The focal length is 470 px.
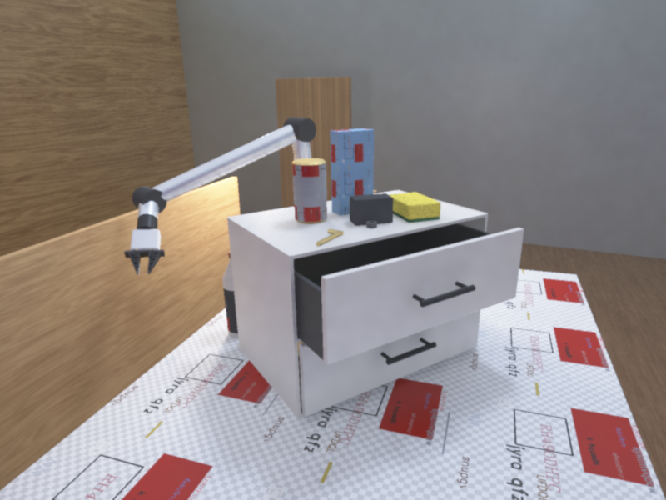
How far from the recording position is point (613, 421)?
0.838 meters

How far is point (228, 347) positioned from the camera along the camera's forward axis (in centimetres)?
110.1

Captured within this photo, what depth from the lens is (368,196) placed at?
0.928 meters

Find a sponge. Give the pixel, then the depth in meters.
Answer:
[415,207], 0.923 meters

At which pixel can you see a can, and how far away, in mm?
(310,190), 908 mm

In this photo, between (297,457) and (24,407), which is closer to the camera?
(297,457)

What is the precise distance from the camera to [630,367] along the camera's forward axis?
236.8cm

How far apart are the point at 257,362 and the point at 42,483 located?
1.372 feet

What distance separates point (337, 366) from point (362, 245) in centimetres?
32.6

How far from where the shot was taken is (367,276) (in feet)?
2.388

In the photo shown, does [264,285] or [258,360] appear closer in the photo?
[264,285]

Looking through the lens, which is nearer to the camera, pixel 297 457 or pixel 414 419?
pixel 297 457

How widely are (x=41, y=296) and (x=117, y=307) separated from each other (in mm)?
236

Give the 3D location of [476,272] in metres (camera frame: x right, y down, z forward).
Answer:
(0.265, 0.042, 0.866)

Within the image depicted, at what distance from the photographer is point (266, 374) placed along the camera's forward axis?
3.169 feet

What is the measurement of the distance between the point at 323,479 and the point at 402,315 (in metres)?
0.286

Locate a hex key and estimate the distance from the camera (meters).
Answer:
[330,237], 0.826 meters

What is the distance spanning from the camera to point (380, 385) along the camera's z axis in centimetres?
93.6

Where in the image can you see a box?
(350, 166)

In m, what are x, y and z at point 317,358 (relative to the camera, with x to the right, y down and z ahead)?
(-0.027, 0.193, 0.831)

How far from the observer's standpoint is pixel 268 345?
924 millimetres
